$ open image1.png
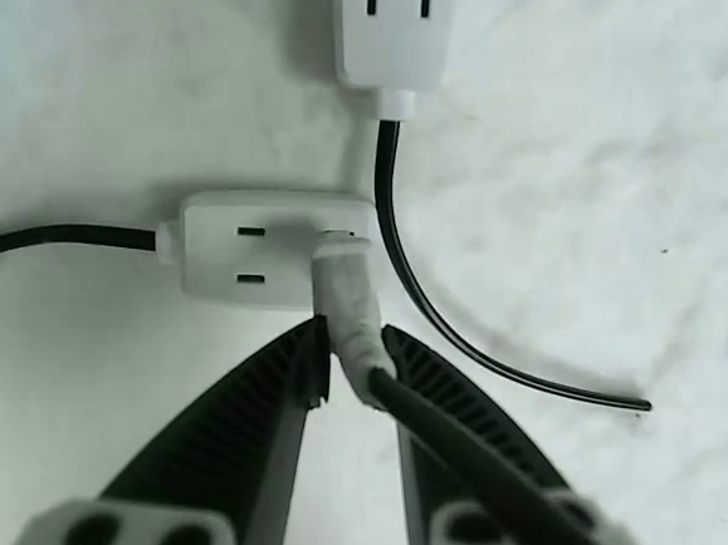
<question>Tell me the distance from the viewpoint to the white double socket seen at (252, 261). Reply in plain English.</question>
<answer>I'd estimate 15.1 centimetres.</answer>
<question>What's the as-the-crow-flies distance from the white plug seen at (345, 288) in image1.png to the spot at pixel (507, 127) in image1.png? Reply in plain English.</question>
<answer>Roughly 6.3 centimetres in a straight line.</answer>
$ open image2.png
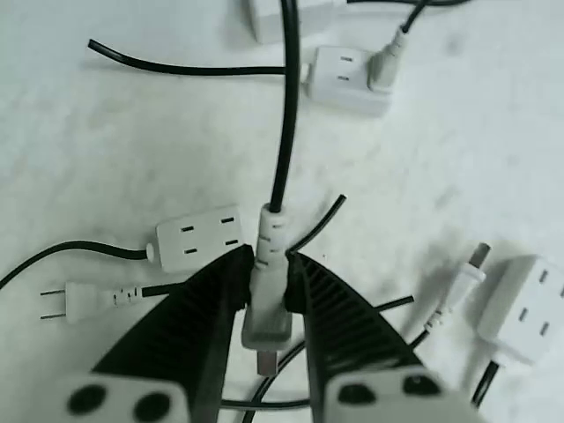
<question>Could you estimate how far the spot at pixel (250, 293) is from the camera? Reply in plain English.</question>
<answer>It's 12.9 centimetres away.</answer>
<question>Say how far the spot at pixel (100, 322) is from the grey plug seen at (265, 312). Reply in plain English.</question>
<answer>About 13.4 centimetres.</answer>
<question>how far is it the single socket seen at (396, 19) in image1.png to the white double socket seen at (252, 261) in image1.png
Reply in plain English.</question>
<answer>Best guess: 7.0 centimetres.</answer>
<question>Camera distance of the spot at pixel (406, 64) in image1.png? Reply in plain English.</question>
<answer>It's 13.2 centimetres away.</answer>
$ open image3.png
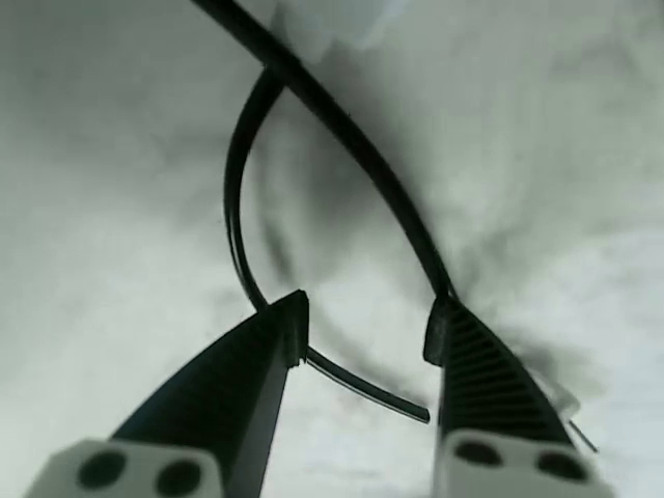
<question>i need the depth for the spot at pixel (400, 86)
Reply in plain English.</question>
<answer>10.2 centimetres or so.</answer>
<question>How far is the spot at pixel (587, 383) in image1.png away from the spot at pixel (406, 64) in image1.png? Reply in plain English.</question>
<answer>About 10.5 centimetres apart.</answer>
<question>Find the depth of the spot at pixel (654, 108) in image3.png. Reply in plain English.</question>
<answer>I'd say 9.8 centimetres.</answer>
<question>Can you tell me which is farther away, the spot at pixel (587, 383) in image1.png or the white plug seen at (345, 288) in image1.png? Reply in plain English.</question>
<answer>My answer is the spot at pixel (587, 383) in image1.png.</answer>
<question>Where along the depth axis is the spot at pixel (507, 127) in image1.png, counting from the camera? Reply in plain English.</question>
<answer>15.0 centimetres from the camera.</answer>
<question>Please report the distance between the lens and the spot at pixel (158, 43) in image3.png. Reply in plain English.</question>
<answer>The spot at pixel (158, 43) in image3.png sits about 10.1 centimetres away.</answer>
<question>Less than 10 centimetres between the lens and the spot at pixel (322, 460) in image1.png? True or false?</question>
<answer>False</answer>
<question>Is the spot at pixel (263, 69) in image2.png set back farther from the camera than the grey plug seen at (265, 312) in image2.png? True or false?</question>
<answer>True</answer>
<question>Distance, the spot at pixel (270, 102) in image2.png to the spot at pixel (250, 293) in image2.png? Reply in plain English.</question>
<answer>It comes to 14.7 centimetres.</answer>
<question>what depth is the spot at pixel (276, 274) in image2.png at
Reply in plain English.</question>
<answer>Looks like 12.6 centimetres.</answer>
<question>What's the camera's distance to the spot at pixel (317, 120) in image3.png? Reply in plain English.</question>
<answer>The camera is 10.8 centimetres from the spot at pixel (317, 120) in image3.png.</answer>
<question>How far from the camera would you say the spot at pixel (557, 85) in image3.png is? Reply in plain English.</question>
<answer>It's about 9.8 centimetres away.</answer>
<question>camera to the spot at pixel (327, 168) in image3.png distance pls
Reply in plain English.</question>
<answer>Around 11.3 centimetres.</answer>
